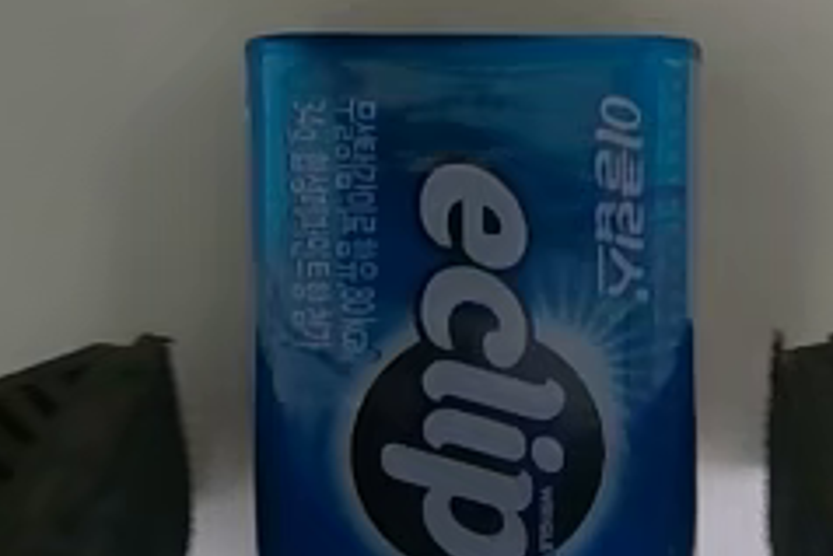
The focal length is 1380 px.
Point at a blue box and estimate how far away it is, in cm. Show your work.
Pixel: (477, 438)
Opposite edges: (257, 473), (694, 473)
Apparent size = 694 − 257 = 437 px
Physical size ≈ 3.4 cm
Depth = focal length × physical size / apparent size = 1380 × 3.4 / 437 = 10.7 cm
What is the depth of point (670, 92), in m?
0.106
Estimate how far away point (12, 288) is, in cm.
13.8
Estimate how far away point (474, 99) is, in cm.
10.3
